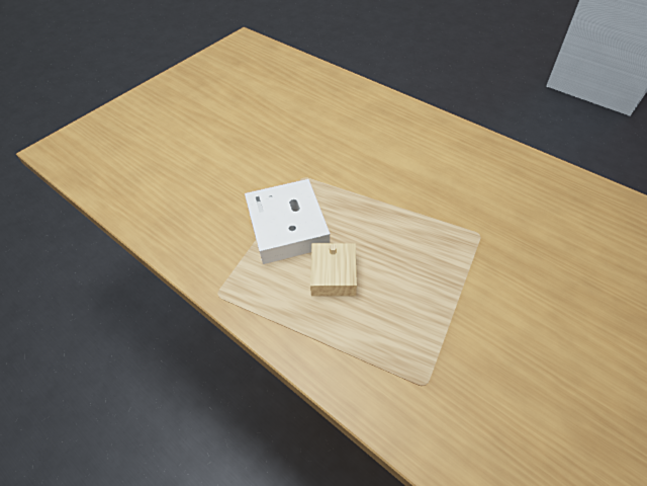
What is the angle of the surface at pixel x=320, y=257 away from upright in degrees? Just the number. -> 90
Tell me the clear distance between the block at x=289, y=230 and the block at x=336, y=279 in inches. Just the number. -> 0.2
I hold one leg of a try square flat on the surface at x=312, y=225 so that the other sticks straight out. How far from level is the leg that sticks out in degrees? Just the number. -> 90
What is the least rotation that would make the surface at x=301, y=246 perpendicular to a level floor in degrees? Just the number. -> 1
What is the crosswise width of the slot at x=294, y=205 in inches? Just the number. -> 0.5
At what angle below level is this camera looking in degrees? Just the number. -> 52
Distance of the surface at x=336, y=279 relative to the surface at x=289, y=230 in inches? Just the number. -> 4.7
